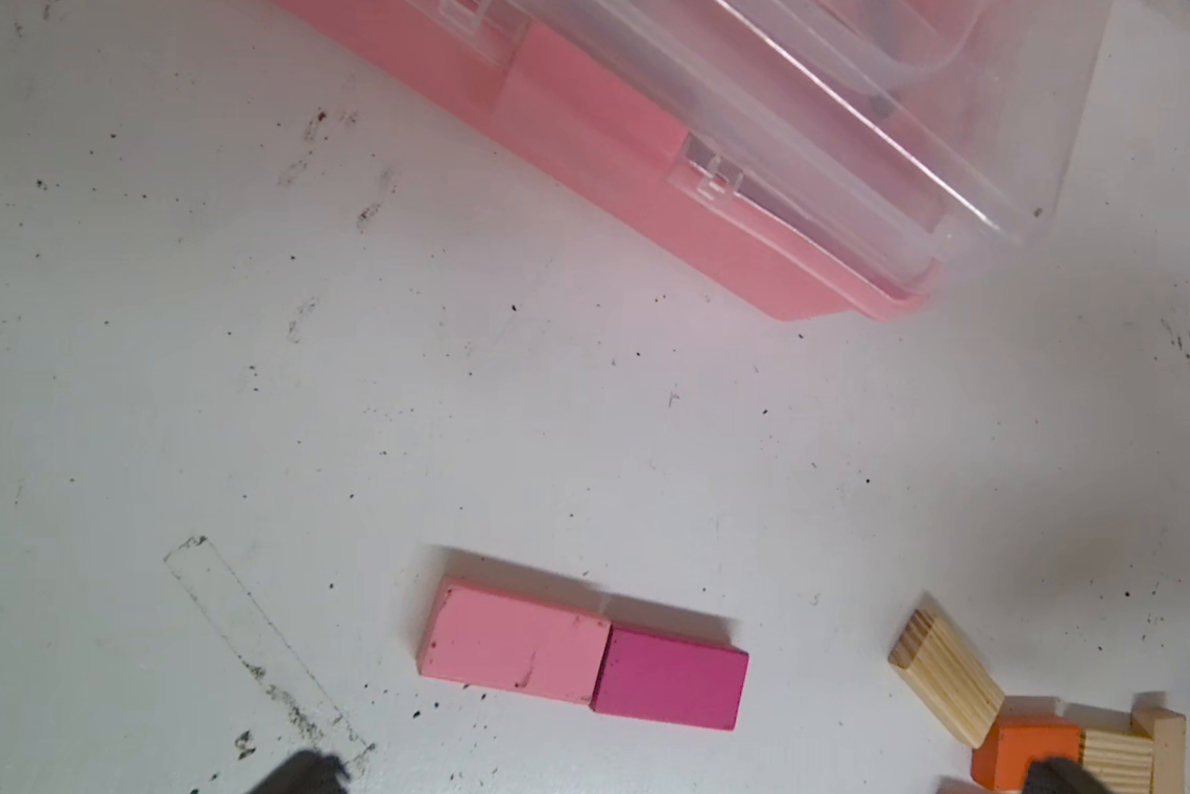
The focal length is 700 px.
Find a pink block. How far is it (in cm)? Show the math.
Location: (505, 641)
Edges: (429, 626), (599, 667)
Apparent size = sqrt((599 - 429)^2 + (667 - 626)^2) = 175 px
True size ≈ 6.0 cm
Distance = focal length * true size / apparent size = 700 * 6.0 / 175 = 24.0 cm
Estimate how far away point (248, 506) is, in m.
0.218
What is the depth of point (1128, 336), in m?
0.415
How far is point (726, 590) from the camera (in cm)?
29.0
